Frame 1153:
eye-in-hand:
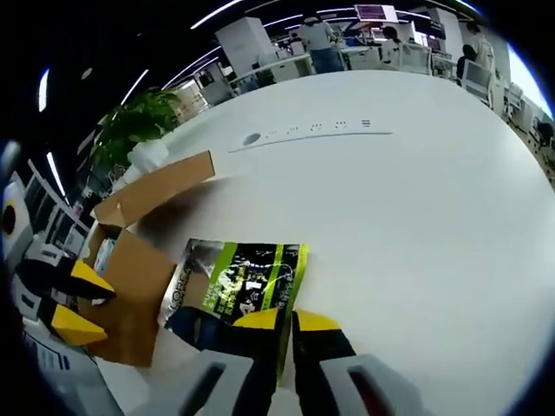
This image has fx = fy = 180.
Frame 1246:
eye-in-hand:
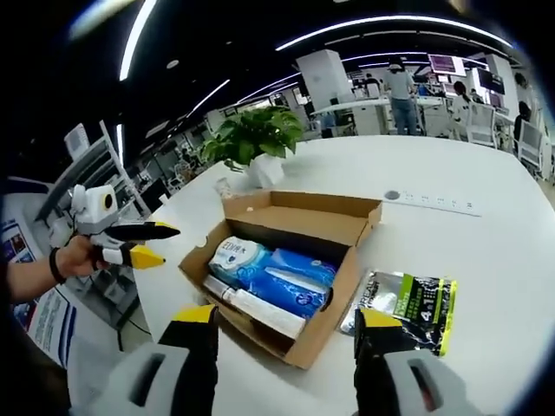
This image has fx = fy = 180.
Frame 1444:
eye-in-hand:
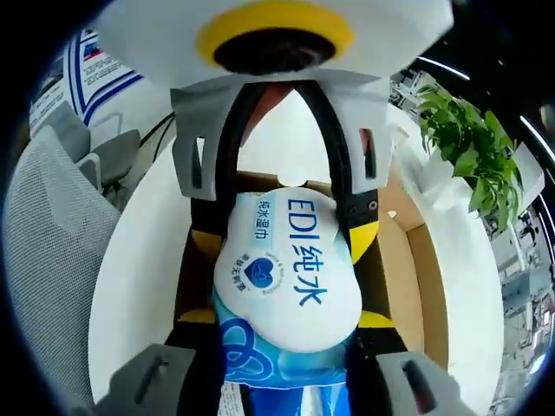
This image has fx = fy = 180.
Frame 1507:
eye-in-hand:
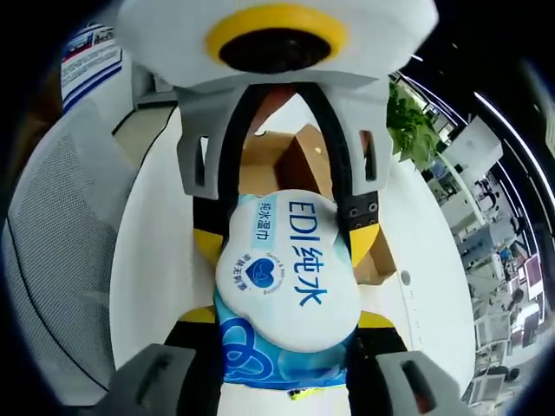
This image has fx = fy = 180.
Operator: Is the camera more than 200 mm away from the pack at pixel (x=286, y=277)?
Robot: no
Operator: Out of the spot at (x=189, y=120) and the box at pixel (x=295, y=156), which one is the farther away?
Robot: the box at pixel (x=295, y=156)
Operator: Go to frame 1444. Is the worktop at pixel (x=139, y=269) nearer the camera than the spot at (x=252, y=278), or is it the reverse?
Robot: the spot at (x=252, y=278)
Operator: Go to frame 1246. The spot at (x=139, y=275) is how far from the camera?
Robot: ~525 mm
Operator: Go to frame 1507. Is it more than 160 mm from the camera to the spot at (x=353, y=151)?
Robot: no
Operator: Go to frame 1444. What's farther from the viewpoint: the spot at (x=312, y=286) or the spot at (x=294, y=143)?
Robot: the spot at (x=294, y=143)
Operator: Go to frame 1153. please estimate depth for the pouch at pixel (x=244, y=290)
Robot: ~151 mm
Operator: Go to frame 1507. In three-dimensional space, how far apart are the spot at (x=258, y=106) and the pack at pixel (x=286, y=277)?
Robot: ~85 mm
